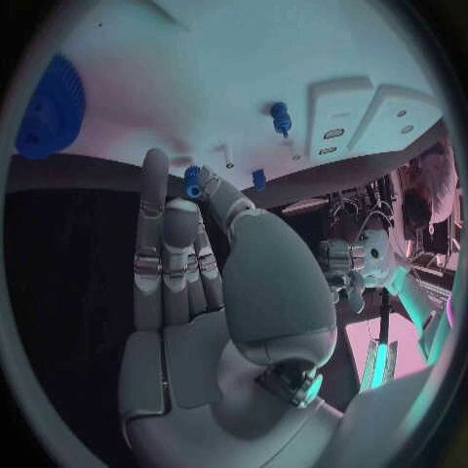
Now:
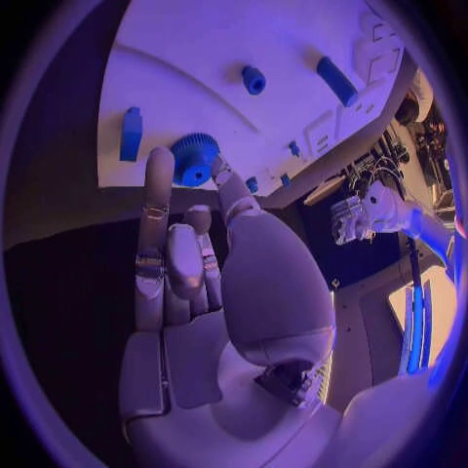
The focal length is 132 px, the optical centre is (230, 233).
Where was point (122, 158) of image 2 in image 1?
moved
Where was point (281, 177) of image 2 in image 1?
[253, 174]
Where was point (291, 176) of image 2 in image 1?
[267, 178]
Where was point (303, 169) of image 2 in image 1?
[289, 173]
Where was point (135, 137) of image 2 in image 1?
moved
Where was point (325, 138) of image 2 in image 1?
[338, 134]
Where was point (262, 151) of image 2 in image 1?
[205, 98]
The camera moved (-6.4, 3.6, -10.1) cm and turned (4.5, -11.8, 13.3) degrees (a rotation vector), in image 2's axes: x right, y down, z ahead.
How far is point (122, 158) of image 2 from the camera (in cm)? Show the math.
Match in image 1: it moved, so can't triangulate
Depth ~ 6.3 cm
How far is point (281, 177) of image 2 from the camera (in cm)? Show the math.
Match in image 1: (253, 174)
Lens distortion: too large to triangulate
Depth ~ 29.0 cm
